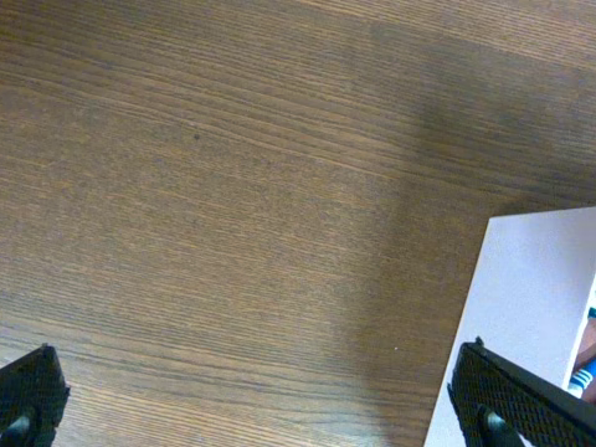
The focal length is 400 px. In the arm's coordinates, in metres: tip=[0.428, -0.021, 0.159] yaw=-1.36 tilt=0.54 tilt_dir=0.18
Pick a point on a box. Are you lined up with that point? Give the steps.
Box: pixel (543, 247)
Spot straight below the gripper: (254, 297)
Gap right in the picture: about 0.150 m
Gap up in the picture: about 0.032 m
Picture right, in the arm's axes = (cos(yaw), sin(yaw)) = (cos(-1.36), sin(-1.36)) = (0.209, -0.978)
Picture up, in the arm's axes = (-sin(yaw), cos(yaw)) = (0.978, 0.209)
Move = gap right * picture right + gap up * picture up = 0.150 * (0.209, -0.978) + 0.032 * (0.978, 0.209) = (0.063, -0.140) m
Target = tip + move = (0.428, -0.021) + (0.063, -0.140) = (0.491, -0.161) m
Distance to move = sqrt(0.063^2 + (-0.140)^2) = 0.154 m
Lined up (within 0.02 m)? 0.154 >= 0.02, so no
